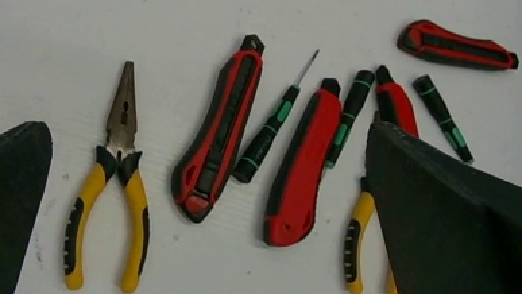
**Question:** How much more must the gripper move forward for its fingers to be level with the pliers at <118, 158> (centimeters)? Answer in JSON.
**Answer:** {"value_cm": 11}

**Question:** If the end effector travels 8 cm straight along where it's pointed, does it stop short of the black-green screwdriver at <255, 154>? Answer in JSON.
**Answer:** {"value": true}

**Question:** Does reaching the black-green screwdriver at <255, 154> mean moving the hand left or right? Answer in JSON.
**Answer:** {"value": "right"}

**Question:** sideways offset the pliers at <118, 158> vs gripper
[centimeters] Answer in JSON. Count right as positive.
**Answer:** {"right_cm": -7}

